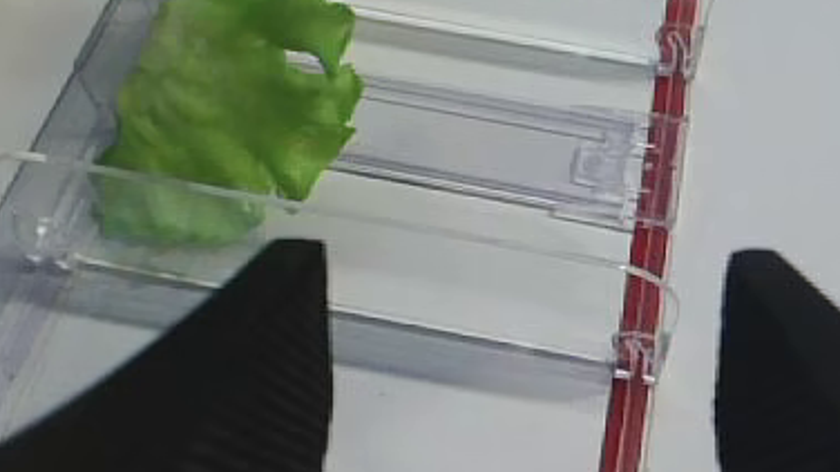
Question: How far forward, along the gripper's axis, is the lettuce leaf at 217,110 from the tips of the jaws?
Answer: ~0.163 m

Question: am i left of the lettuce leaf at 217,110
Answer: no

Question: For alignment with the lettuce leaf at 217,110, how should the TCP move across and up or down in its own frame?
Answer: left: 0.084 m, down: 0.047 m

